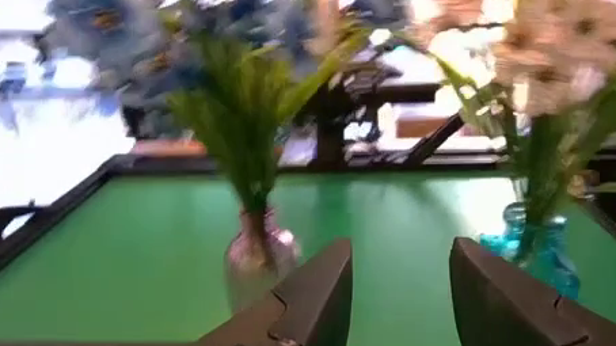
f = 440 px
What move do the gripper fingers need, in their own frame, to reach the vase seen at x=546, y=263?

Shift 12 centimetres right, 11 centimetres down and 19 centimetres forward.

